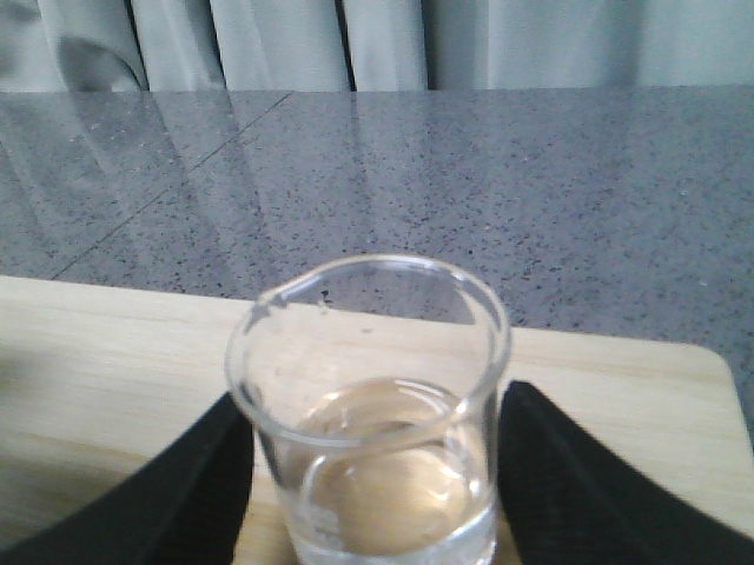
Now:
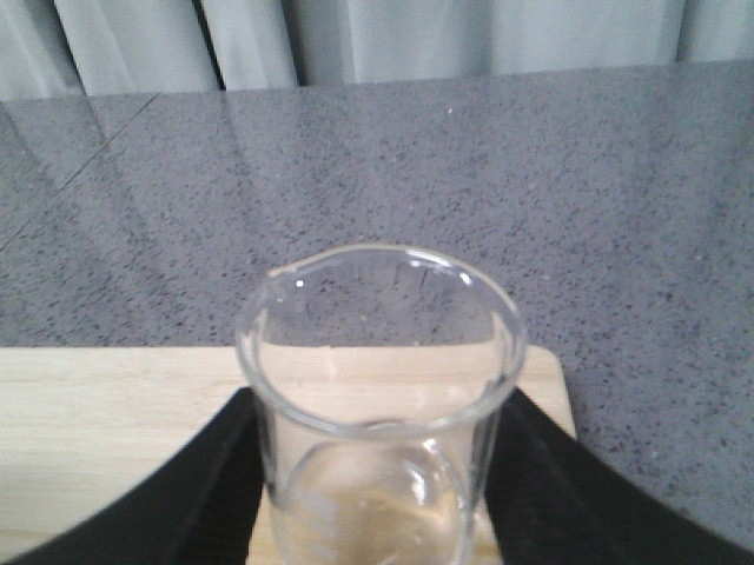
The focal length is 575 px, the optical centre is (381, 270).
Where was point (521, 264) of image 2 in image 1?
[672, 267]
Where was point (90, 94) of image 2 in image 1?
[231, 89]
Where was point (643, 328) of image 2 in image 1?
out of view
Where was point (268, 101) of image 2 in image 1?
[397, 102]
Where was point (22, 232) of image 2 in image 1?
[159, 198]
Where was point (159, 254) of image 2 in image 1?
[283, 227]
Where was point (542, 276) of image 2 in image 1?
[698, 281]
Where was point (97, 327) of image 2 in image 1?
[219, 286]
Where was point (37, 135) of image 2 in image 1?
[180, 121]
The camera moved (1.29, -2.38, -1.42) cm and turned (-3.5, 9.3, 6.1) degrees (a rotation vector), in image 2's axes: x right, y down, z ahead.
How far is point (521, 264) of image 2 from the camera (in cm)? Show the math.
In image 1: (672, 267)
Lens distortion: small
Without the rotation = (672, 267) rotated by (3.5, -9.3, -6.1) degrees = (560, 209)
Disparity in y = 209 - 264 = -55 px
Pixels from centre = 209 - 270 = -61 px
Depth = (focal length · move down - pixels from centre · move ahead) / disparity = (575 · (-2.38) - (-61) · (-1.42)) / (-55) = (-1368.5 - 86.62) / (-55) = -1455.12 / (-55) = 26.5 cm
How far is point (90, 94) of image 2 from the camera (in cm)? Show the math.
In image 1: (231, 89)
Lens distortion: small
Without the rotation = (231, 89) rotated by (3.5, -9.3, -6.1) degrees = (99, 61)
Disparity in y = 61 - 94 = -33 px
Pixels from centre = 61 - 270 = -209 px
Depth = (focal length · move down - pixels from centre · move ahead) / disparity = (575 · (-2.38) - (-209) · (-1.42)) / (-33) = (-1368.5 - 296.78) / (-33) = -1665.28 / (-33) = 50.5 cm
